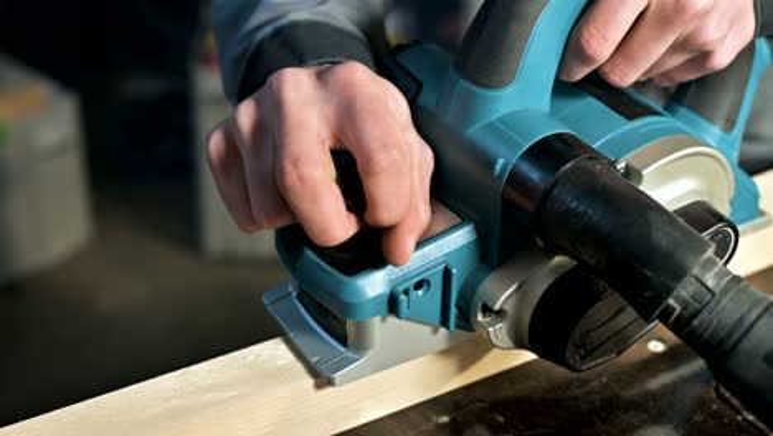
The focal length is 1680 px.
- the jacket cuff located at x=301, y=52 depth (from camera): 89 centimeters
